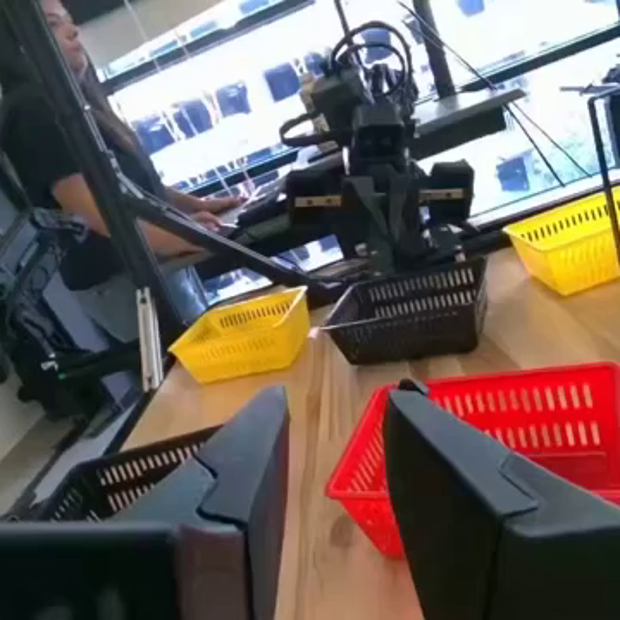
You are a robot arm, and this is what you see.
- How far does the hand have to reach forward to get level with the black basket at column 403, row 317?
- 38.8 centimeters
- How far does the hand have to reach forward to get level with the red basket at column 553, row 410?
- 20.9 centimeters
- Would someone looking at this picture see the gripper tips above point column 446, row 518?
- yes
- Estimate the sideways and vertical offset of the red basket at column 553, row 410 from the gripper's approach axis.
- right by 15.5 centimeters / down by 12.3 centimeters
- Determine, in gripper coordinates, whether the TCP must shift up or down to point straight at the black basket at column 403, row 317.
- down
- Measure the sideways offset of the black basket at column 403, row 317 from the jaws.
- right by 9.7 centimeters
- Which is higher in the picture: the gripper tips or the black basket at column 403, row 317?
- the black basket at column 403, row 317
